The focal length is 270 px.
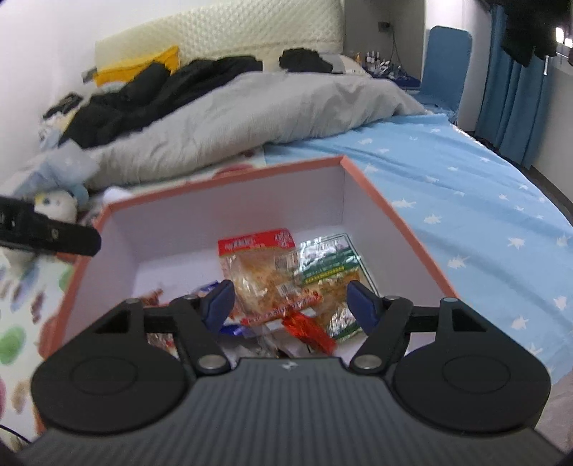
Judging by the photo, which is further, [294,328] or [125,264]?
[125,264]

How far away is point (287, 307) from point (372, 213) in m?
0.136

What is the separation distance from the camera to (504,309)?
0.245 m

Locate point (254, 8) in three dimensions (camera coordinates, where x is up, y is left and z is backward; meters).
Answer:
(1.420, 0.245, -1.334)

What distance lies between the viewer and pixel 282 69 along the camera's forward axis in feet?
4.232

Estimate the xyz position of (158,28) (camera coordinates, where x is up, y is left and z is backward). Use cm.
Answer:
(130.7, 89.5, -126.6)

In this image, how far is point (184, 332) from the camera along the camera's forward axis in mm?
68

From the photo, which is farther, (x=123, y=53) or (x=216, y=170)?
(x=123, y=53)

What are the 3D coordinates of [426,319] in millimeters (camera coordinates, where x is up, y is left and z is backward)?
(-34, -47, -79)

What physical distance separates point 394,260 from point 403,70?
73.56 inches

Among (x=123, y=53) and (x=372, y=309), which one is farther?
(x=123, y=53)

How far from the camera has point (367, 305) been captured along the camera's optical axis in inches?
3.99

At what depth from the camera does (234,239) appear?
14.26 inches

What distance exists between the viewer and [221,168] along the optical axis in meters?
0.555

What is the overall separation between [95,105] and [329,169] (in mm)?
767

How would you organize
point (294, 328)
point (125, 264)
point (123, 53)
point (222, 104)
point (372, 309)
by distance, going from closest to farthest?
point (372, 309) < point (294, 328) < point (125, 264) < point (222, 104) < point (123, 53)

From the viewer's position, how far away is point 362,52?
5.410 feet

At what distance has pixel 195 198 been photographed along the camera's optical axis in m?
0.326

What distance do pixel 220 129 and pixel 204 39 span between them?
140.3cm

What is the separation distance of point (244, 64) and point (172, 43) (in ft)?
3.645

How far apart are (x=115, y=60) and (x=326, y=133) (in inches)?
68.67

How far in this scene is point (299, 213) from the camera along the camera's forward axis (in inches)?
14.74

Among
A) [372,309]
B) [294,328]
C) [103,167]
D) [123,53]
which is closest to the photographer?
[372,309]
